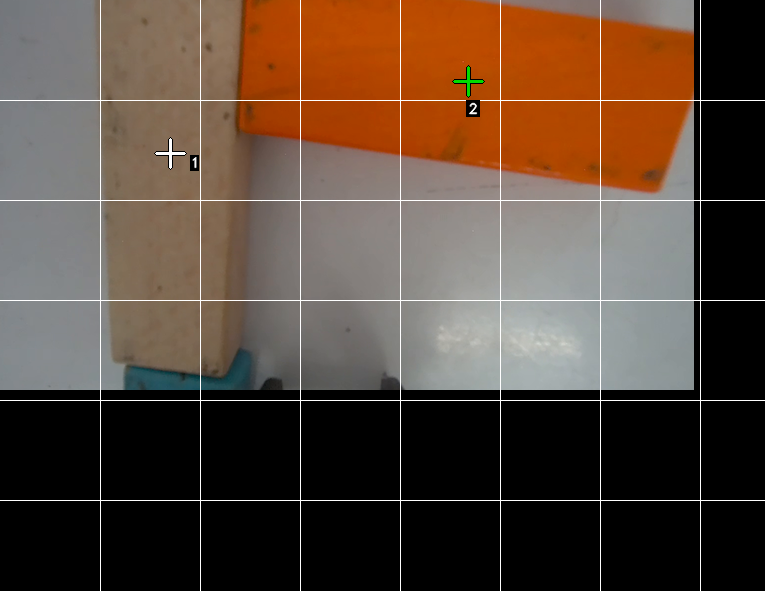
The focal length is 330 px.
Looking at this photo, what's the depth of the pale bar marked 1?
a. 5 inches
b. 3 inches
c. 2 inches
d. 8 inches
b. 3 inches
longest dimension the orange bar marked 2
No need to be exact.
3 inches.
